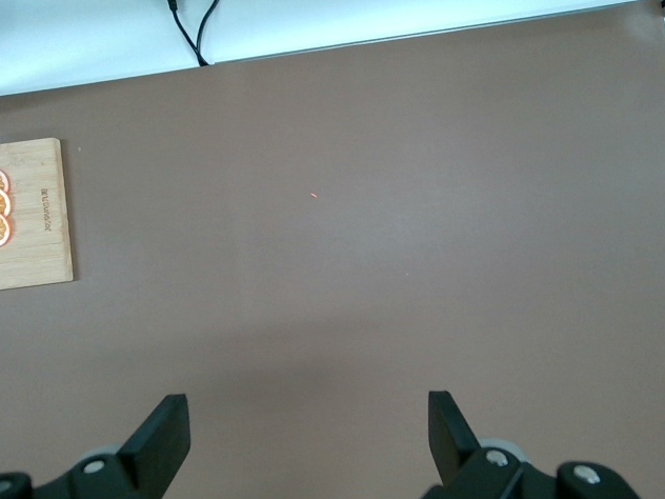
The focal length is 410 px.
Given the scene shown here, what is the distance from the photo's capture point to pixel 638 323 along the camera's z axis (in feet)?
2.067

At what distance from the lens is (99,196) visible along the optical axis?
67.9cm

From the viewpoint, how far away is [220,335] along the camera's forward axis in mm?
661

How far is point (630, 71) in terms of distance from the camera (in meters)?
0.645

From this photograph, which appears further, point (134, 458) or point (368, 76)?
point (368, 76)

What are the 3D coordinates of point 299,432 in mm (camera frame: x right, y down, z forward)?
(-53, 292, 648)

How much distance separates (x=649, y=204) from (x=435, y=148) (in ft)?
1.151

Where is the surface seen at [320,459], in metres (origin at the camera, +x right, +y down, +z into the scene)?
(-0.019, 0.335, 0.644)

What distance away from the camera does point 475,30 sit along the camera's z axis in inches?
25.99

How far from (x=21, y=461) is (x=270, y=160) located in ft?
2.102

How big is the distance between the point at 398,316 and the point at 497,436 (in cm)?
24.4

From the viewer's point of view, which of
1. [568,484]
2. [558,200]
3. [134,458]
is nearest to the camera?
[568,484]

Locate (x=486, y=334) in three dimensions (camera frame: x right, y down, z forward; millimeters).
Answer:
(244, 134, 640)

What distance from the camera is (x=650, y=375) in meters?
0.626

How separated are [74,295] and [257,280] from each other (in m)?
0.309

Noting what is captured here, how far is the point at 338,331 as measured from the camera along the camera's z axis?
25.66 inches

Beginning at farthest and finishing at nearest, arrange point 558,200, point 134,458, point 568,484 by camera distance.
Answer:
point 558,200 → point 134,458 → point 568,484

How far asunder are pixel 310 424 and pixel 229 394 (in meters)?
0.139

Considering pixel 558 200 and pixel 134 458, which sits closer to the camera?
pixel 134 458

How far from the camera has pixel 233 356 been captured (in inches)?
25.91

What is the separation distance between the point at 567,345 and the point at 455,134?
14.99 inches

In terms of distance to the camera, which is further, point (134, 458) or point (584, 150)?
point (584, 150)

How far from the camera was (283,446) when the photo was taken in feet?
2.126
